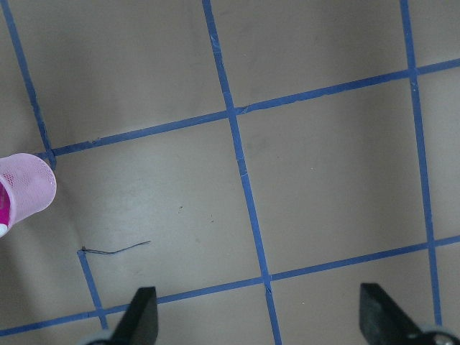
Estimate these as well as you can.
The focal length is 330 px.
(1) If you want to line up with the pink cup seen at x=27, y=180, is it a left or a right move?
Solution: left
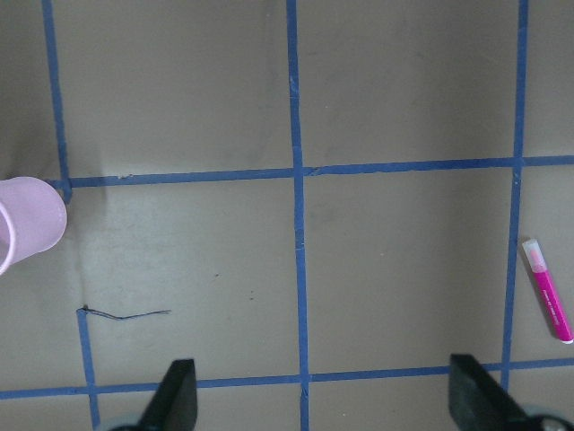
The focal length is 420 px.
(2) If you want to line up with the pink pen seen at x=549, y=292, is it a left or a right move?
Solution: right
